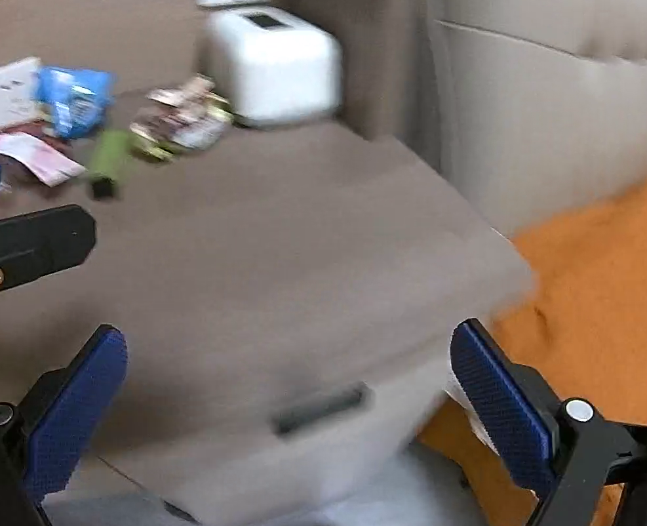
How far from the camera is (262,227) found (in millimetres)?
286

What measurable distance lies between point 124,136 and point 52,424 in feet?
1.063

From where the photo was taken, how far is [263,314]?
0.770 ft

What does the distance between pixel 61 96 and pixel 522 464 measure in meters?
0.439

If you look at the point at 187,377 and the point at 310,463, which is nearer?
the point at 187,377

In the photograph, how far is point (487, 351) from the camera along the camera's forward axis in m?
0.097

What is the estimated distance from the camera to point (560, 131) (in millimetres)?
552

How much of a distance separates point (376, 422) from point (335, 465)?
14.1 centimetres

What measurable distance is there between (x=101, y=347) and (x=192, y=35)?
1.518 ft

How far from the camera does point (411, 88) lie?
538mm

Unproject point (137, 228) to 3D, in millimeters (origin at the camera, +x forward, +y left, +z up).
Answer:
(276, 139, 24)

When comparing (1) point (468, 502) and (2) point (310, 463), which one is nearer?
(2) point (310, 463)

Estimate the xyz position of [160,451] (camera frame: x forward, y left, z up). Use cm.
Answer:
(18.4, 8.3, -10.3)

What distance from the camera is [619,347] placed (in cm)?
52.3

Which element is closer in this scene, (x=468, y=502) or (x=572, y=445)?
(x=572, y=445)

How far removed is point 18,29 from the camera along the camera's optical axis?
1.008 ft

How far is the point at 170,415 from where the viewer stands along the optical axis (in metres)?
0.185
